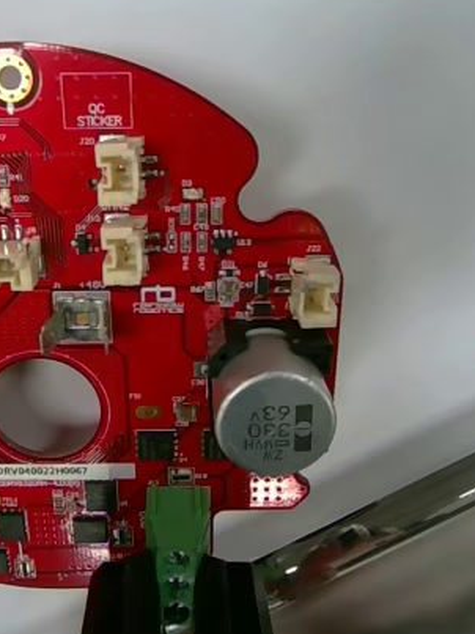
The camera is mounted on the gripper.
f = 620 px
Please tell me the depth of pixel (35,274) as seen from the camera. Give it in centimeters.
8.7 cm
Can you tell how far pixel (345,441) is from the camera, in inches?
5.0 in
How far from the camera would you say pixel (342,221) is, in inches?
4.3 in
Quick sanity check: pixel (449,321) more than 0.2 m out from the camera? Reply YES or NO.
NO
